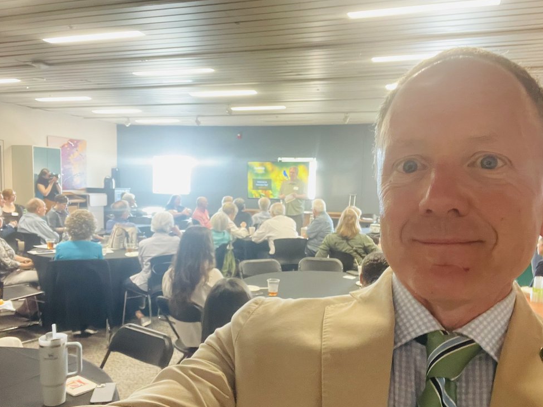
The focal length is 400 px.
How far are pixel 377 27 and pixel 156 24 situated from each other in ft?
7.60

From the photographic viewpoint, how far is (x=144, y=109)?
996 centimetres

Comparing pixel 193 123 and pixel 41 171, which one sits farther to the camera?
pixel 193 123

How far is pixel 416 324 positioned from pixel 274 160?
1158cm

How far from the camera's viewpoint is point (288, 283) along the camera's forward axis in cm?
350

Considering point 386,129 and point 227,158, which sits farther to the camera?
point 227,158

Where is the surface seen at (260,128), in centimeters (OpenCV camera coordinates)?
(-34, -228, 1235)

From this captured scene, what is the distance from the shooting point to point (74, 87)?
7584 millimetres

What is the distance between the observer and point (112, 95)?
8254mm

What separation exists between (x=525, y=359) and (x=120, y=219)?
6.81 m

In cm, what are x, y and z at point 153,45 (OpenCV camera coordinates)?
(-145, -194, 502)

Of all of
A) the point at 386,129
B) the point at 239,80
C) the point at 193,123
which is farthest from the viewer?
the point at 193,123

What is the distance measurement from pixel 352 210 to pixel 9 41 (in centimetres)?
462

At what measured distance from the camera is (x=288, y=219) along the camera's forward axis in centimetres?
603

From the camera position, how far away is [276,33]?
15.0ft

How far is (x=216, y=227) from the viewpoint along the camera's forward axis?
5.56 metres

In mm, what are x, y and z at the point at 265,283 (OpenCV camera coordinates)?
(-50, 710, 3533)

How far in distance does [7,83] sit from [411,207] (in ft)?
28.0

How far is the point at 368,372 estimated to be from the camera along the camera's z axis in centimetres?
71

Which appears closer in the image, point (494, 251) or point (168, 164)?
point (494, 251)

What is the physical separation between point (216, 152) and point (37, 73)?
6.53m

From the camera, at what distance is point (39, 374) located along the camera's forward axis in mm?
1854

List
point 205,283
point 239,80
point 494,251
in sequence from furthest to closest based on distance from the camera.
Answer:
point 239,80 > point 205,283 > point 494,251
